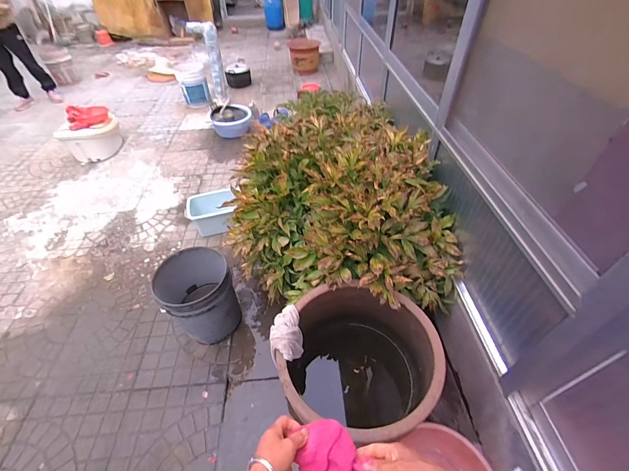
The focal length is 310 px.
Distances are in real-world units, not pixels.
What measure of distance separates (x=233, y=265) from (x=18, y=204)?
1.691 meters

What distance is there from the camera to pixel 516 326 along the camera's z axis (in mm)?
1045

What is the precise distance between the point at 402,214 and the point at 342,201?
222 mm

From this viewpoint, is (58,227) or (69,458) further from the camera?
(58,227)

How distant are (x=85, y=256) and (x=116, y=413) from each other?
38.93 inches

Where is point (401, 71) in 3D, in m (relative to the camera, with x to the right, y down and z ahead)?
(0.438, -0.823, 1.540)

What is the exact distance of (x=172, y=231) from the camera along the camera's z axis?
6.234 feet

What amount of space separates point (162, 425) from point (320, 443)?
979mm

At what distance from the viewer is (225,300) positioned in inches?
50.05

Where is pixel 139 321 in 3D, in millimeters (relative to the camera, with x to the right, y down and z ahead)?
(-845, 416, 1486)

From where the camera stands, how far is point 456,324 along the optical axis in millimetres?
1181

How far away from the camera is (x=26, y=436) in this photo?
1.169 metres

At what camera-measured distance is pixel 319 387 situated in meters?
1.574

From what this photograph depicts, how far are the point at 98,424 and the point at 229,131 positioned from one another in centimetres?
208.8

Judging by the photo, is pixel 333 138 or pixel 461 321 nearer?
pixel 461 321

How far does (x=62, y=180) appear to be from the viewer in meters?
2.283

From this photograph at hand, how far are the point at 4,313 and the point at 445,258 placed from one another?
2104mm

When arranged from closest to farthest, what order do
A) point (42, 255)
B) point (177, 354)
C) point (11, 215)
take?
point (177, 354) < point (42, 255) < point (11, 215)

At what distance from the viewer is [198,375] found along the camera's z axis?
130.0cm

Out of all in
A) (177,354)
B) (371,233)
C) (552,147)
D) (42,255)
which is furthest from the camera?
(42,255)

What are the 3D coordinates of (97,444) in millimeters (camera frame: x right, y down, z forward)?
(-808, 779, 1143)

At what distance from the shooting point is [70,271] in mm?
1714

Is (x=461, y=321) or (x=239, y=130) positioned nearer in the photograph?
(x=461, y=321)
